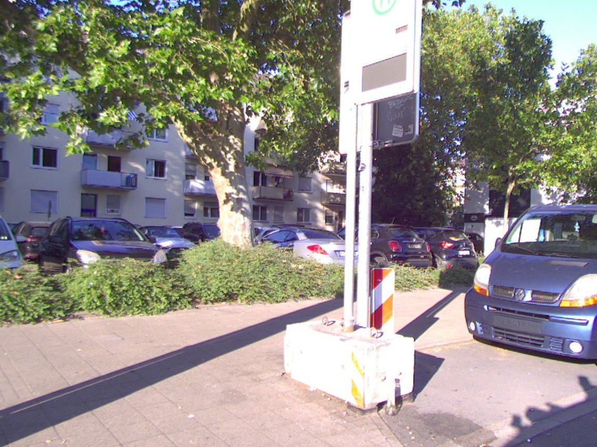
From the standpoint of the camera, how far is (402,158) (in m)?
34.3

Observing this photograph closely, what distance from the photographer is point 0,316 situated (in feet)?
21.6

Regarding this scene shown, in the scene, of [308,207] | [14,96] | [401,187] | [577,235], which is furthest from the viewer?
[308,207]

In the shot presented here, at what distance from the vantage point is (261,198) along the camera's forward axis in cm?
4438

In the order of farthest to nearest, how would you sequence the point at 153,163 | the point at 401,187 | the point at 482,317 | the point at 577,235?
the point at 153,163 → the point at 401,187 → the point at 577,235 → the point at 482,317

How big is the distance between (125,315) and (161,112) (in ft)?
9.81

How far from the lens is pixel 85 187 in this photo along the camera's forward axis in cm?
3660

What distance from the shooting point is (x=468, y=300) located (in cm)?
663

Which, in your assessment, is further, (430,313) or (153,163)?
(153,163)

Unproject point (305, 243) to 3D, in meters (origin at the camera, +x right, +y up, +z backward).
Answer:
(0.18, -0.46, -12.77)

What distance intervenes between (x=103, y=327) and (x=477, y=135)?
49.6ft

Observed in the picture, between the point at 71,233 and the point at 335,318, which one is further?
the point at 71,233

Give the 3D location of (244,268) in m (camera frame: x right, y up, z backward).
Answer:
(-0.95, -0.80, -9.52)

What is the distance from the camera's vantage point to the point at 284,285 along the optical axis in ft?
31.8

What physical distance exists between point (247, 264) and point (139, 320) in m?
2.77

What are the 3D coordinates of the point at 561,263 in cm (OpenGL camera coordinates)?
(306, -45, -598)

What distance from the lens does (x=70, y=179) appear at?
36.0 meters

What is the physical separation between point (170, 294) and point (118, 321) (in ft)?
4.03

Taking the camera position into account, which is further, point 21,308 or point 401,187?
point 401,187

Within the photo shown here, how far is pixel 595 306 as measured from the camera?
5499mm

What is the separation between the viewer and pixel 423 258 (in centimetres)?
1415

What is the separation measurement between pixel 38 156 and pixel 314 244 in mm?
28561

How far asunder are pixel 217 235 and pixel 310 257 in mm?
2045
